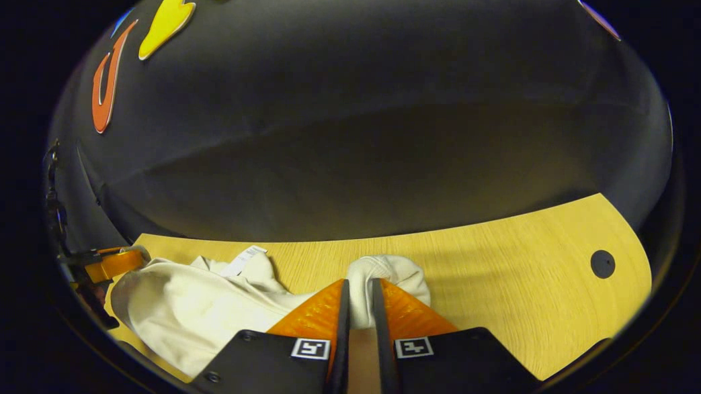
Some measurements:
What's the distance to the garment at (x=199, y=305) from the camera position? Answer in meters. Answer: 0.194 m
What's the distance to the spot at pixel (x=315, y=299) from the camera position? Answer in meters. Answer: 0.112 m
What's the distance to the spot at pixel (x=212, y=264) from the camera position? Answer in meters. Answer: 0.271 m
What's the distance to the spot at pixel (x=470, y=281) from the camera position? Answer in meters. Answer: 0.182 m
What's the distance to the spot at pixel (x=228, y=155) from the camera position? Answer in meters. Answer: 0.212 m
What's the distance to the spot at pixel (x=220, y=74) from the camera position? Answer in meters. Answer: 0.148 m
